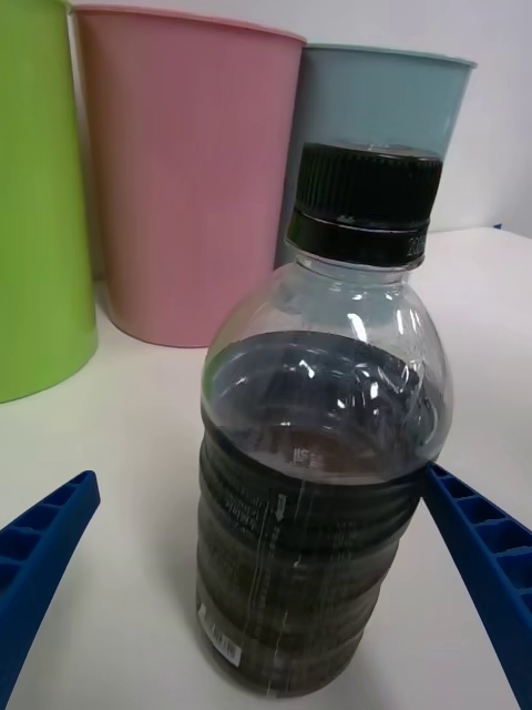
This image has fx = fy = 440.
**Question:** I'm trying to figure out the layout here. Is the lime green cup on the left or the right of the bottle in the photo? Return JSON.
**Answer:** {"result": "left"}

**Question:** To get the lime green cup over to the pink bin at (188, 146), would it have to go right or left in the image? Return JSON.
**Answer:** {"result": "right"}

**Question:** Does the pink bin at (188, 146) have a width above 7 centimetres? Return JSON.
**Answer:** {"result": true}

**Question:** Toward which side of the frame must the lime green cup be moved to get to the light blue bin at (354, 94)? Say left or right. Return JSON.
**Answer:** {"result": "right"}

**Question:** If the robot picked up the bottle and set it down at the light blue bin at (354, 94), would the object move farther from the camera or closer to the camera? Return JSON.
**Answer:** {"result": "farther"}

**Question:** On screen, relative to the bottle, is the pink bin at (188, 146) up or down? Return JSON.
**Answer:** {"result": "up"}

**Question:** To reach the lime green cup in this image, which way should the bottle go vertically? Return JSON.
**Answer:** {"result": "up"}

